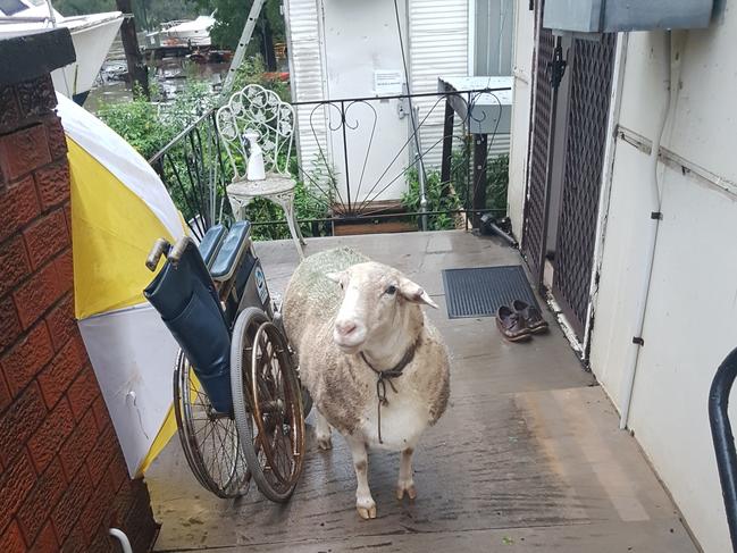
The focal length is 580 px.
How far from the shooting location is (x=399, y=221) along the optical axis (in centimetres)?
838

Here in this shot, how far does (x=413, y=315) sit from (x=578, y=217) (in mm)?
1966

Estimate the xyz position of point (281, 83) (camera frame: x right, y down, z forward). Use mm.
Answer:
(-2058, -4544, 13719)

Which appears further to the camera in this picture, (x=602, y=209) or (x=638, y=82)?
(x=602, y=209)

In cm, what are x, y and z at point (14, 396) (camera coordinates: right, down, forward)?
(-91, 31, 150)

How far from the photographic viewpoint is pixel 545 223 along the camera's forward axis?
4.33m

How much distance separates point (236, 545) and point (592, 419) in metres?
1.89

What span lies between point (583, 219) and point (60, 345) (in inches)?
121

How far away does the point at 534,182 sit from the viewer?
4.79 metres

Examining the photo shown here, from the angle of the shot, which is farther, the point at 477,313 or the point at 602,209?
the point at 477,313

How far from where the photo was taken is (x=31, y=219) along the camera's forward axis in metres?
1.60

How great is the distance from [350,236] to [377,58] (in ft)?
10.0

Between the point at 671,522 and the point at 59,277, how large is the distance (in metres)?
2.50

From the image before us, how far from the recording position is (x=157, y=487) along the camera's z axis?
9.32 feet

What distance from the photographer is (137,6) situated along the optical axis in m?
31.3

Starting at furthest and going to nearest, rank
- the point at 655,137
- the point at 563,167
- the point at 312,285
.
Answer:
the point at 563,167 → the point at 312,285 → the point at 655,137

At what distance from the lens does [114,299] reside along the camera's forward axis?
1898 mm

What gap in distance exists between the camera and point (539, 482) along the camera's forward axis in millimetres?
2691

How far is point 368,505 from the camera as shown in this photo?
2580mm

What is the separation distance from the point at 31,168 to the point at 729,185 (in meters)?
2.20

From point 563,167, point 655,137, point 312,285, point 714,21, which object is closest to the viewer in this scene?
point 714,21

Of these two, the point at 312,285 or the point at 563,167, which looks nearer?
the point at 312,285

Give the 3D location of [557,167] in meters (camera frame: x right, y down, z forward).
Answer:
(1.39, -0.80, 4.29)
